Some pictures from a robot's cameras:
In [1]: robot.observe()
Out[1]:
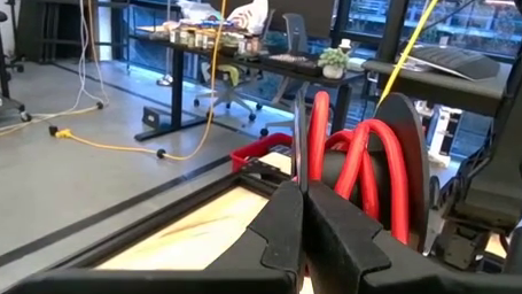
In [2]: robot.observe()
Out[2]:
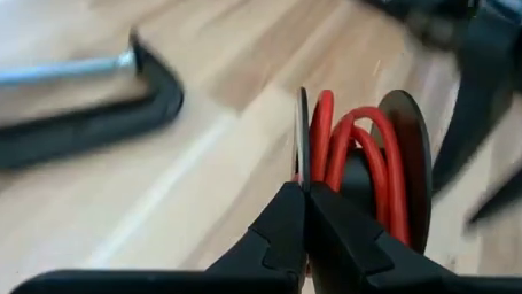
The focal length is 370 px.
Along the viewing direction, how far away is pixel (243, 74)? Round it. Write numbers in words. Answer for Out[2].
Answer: one foot
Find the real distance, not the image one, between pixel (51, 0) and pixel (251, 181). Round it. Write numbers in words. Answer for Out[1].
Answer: fifteen feet
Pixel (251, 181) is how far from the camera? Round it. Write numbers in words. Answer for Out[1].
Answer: two feet
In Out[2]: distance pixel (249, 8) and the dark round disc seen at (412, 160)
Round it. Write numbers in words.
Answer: one foot
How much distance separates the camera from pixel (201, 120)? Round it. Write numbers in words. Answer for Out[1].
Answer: eleven feet
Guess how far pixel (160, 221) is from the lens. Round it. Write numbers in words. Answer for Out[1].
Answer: two feet
